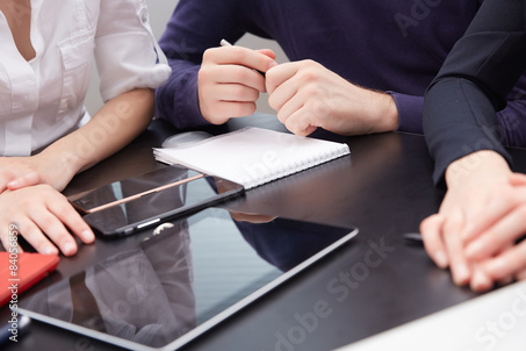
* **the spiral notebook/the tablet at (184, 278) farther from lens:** spiral notebook
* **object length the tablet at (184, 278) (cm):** 27.8
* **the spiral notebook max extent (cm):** 21.2
